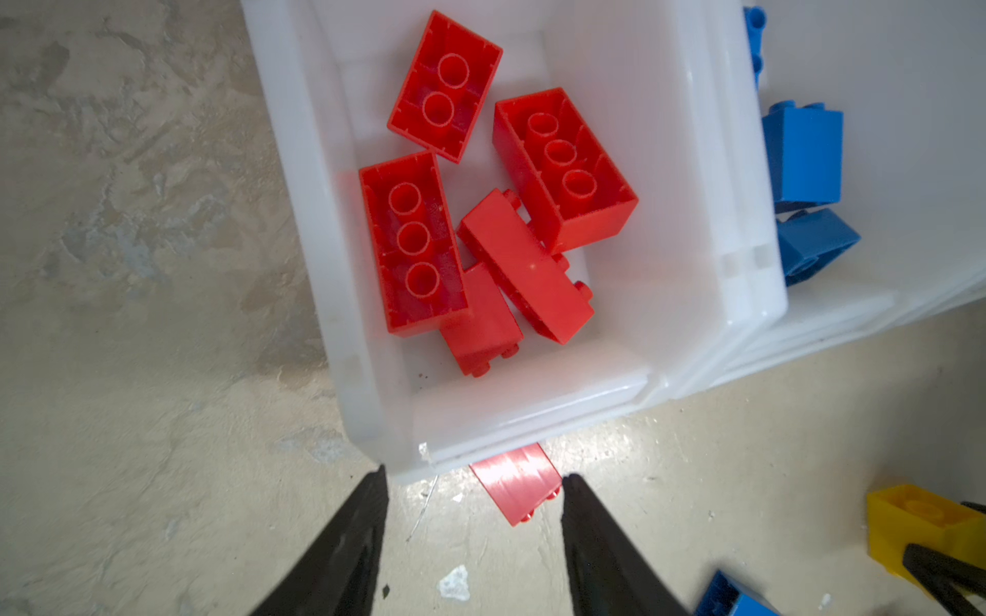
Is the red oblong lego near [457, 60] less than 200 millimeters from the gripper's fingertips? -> yes
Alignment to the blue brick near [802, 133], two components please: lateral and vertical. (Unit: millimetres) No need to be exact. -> 148 millimeters to the right and 80 millimeters up
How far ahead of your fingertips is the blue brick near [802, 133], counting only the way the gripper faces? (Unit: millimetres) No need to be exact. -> 105 millimeters
